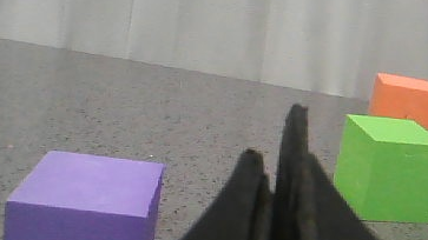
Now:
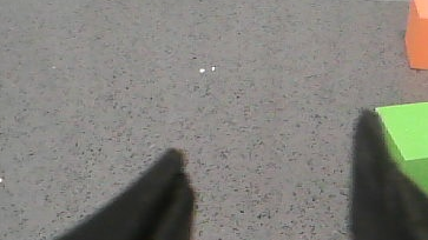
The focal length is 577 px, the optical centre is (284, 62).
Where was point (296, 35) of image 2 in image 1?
[265, 103]
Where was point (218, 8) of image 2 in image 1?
[192, 79]
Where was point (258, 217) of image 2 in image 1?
hidden
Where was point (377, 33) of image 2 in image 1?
[341, 113]
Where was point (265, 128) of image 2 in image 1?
[234, 148]
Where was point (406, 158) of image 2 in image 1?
[376, 139]
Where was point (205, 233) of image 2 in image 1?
[169, 200]
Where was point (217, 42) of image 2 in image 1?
[190, 96]
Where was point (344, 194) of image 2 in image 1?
hidden
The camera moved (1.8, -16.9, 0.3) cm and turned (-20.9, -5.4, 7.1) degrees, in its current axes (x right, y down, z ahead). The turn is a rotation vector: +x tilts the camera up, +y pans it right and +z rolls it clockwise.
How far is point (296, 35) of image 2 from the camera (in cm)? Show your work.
Same point in image 1: (265, 103)
Lens distortion: small
With the camera's turn undone = (265, 103) rotated by (20.9, 5.4, -7.1) degrees = (312, -114)
Shift in y = -114 - 35 = -149 px
Pixels from centre = -114 - 62 = -176 px
Depth = (focal length × move down - pixels from centre × move ahead) / shift = (577 × (-16.9) - (-176) × 0.3) / (-149) = (-9751.3 - (-52.8)) / (-149) = -9698.5 / (-149) = 65.1 cm
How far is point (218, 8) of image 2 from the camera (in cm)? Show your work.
Same point in image 1: (192, 79)
Lens distortion: small
With the camera's turn undone = (192, 79) rotated by (20.9, 5.4, -7.1) degrees = (233, -129)
Shift in y = -129 - 8 = -137 px
Pixels from centre = -129 - 62 = -191 px
Depth = (focal length × move down - pixels from centre × move ahead) / shift = (577 × (-16.9) - (-191) × 0.3) / (-137) = (-9751.3 - (-57.3)) / (-137) = -9694 / (-137) = 70.8 cm
